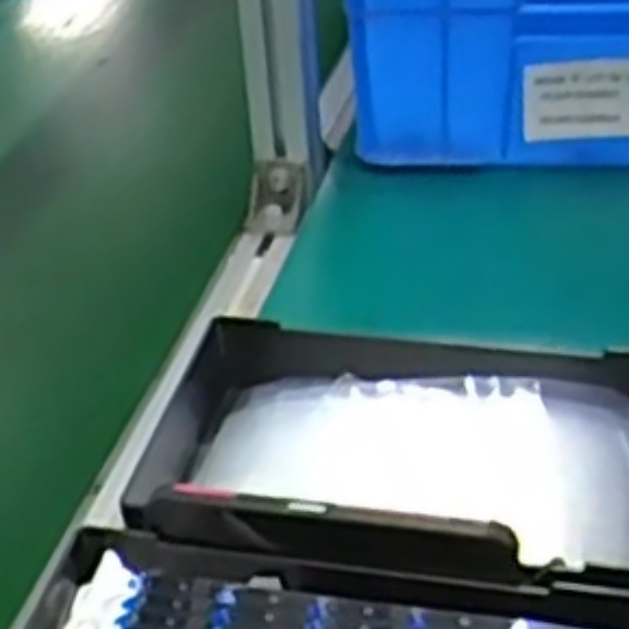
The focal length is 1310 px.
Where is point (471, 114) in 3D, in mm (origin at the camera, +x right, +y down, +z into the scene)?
(111, -143, 936)

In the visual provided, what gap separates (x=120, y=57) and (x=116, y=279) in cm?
32.1

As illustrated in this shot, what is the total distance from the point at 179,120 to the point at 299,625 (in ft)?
4.328

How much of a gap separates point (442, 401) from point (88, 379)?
1.315 m

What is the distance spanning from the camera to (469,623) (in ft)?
1.752

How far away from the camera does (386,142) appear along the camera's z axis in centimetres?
95.8

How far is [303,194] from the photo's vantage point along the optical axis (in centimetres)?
92.6

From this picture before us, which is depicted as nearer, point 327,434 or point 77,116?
point 327,434

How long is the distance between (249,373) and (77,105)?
4.030 feet

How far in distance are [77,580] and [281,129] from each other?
0.412m

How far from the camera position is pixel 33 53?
1.673 meters

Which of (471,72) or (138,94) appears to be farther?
(138,94)

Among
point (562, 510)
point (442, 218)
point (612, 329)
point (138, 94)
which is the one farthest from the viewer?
point (138, 94)

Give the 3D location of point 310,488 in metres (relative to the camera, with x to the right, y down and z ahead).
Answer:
(-0.002, 0.088, 0.663)

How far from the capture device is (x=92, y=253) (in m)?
1.905

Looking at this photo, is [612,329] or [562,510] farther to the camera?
[612,329]

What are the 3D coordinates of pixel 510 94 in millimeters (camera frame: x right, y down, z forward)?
(138, -155, 925)

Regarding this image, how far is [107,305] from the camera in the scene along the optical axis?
1.919 metres

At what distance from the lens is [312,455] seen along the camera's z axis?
67.3 cm

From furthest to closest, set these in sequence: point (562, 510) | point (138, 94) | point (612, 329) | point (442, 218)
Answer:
point (138, 94) > point (442, 218) > point (612, 329) > point (562, 510)

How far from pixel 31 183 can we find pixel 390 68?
39.88 inches

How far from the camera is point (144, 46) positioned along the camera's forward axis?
176.4 centimetres

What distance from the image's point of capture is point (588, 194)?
962 millimetres
